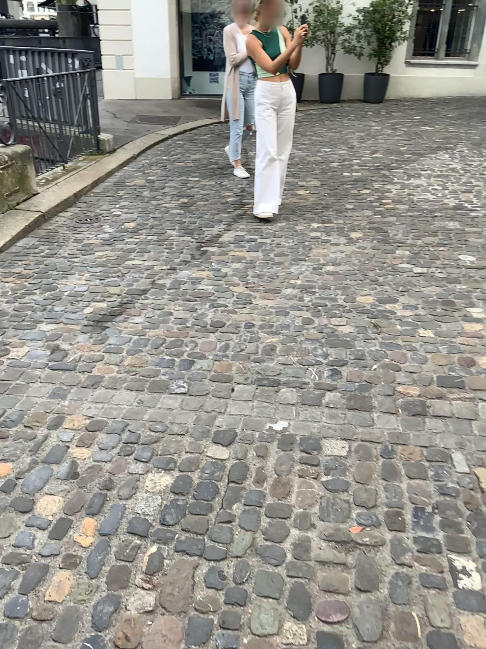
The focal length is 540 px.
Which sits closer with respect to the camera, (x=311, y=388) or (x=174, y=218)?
(x=311, y=388)

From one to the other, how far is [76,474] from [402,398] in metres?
1.44

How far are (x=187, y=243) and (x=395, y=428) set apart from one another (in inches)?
99.0

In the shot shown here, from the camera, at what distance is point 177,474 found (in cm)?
206

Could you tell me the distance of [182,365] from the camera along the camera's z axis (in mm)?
2736

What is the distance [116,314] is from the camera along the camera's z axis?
128 inches

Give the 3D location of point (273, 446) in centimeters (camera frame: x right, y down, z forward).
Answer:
(13, 52, 220)

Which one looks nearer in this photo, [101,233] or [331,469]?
[331,469]

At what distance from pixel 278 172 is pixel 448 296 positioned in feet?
6.70

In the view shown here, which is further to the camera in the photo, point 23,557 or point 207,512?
point 207,512

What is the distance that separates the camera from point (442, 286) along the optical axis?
3.44 meters

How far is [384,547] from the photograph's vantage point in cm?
173

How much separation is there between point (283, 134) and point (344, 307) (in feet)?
6.87

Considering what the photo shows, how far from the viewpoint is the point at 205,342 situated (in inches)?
115

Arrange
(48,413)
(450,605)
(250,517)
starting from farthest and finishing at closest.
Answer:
(48,413), (250,517), (450,605)

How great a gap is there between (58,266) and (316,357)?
86.4 inches

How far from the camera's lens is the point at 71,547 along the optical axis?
175cm

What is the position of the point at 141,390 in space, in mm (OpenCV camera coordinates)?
(-475, 345, 2553)

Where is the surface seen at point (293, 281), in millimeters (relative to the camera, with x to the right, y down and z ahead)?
(344, -240, 3590)

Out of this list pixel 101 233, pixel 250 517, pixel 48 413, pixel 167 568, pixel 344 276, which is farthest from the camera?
pixel 101 233

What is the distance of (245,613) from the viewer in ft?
5.04

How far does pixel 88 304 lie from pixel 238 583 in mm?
2187

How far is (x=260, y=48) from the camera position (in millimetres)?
4562
